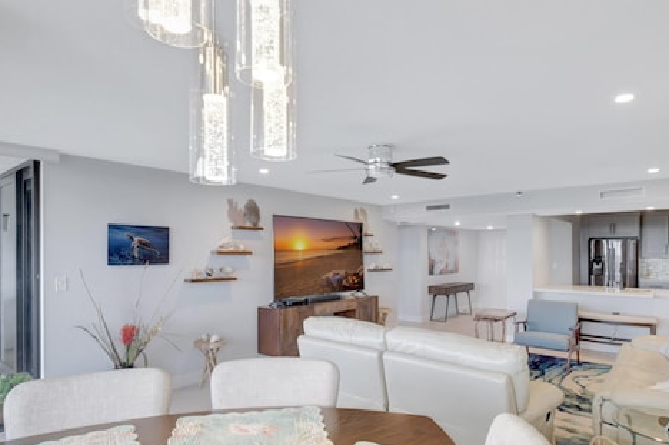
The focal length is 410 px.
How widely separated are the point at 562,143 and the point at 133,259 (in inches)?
164

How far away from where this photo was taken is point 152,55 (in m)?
1.99

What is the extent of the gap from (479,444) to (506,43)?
6.77 feet

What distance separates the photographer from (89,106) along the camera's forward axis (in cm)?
268

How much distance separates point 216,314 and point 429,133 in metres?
3.34

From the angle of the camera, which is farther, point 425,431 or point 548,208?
point 548,208

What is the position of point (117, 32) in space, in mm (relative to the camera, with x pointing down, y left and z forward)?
(-795, 905, 1781)

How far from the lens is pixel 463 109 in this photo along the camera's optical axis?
263cm

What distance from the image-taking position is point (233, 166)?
1768 millimetres

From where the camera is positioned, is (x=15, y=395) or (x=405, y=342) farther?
(x=405, y=342)

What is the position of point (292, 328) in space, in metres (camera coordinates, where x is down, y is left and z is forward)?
(1.38, 0.54, 5.35)

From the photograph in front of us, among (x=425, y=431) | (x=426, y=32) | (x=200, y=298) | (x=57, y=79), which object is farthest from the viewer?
(x=200, y=298)

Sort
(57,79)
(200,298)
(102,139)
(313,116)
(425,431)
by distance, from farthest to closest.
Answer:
1. (200,298)
2. (102,139)
3. (313,116)
4. (57,79)
5. (425,431)

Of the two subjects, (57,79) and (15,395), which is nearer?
(15,395)

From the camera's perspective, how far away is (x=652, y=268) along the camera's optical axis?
308 inches

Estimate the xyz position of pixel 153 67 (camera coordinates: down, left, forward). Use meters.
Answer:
(-0.78, 0.91, 2.13)

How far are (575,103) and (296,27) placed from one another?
5.84 ft

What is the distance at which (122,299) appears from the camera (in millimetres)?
4215

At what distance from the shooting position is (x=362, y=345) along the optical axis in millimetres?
2832

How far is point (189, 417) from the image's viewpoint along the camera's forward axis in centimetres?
157

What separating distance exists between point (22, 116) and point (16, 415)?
2161 mm

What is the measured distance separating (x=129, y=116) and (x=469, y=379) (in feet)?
8.99

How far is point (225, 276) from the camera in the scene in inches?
197
